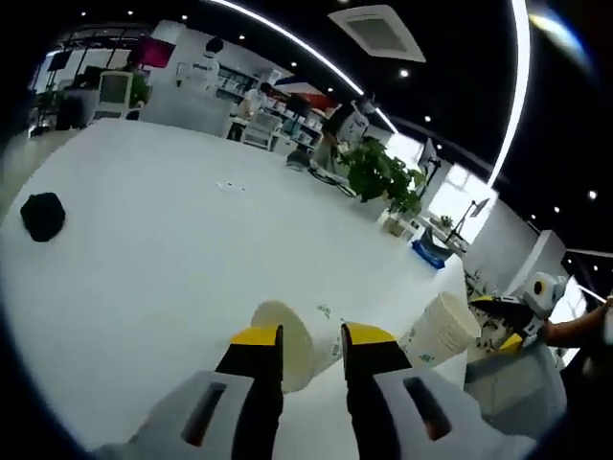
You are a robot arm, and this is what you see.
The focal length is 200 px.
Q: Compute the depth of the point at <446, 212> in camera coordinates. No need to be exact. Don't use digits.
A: four hundred forty-four centimetres
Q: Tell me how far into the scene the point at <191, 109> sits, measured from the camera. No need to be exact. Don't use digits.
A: seventy-five centimetres
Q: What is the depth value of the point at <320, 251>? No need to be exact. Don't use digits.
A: thirty-seven centimetres
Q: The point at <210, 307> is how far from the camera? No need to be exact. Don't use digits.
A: seventeen centimetres
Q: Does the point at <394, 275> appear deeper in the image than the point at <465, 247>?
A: no
